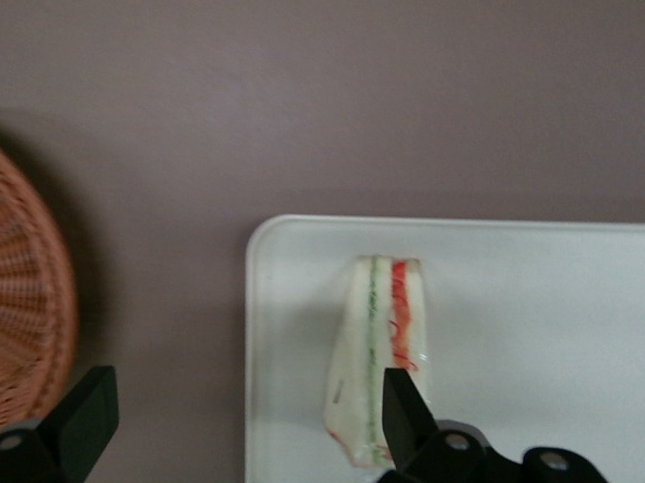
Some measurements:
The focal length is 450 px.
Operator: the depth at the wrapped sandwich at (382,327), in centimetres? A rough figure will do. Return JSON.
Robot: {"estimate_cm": 32}
